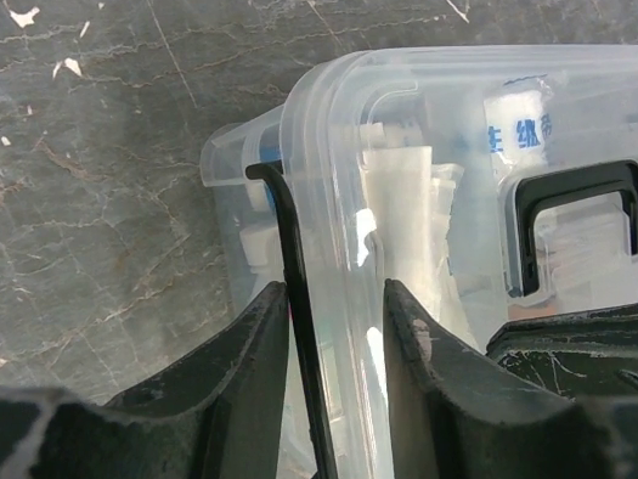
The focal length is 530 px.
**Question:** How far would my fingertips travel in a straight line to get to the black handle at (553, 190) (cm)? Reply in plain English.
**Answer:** approx 9.2 cm

